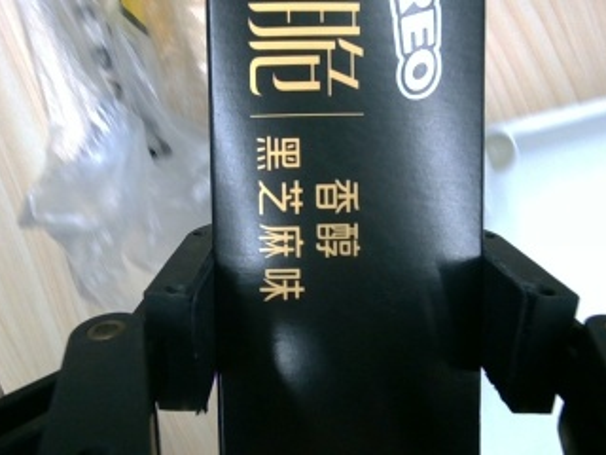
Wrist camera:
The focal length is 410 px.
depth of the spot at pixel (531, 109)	24 centimetres
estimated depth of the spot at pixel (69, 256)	23 centimetres
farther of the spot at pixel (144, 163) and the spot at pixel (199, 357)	the spot at pixel (144, 163)
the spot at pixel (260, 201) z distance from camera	8 centimetres
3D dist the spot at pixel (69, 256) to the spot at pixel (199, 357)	19 centimetres
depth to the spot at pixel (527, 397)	7 centimetres
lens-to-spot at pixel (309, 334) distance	8 centimetres
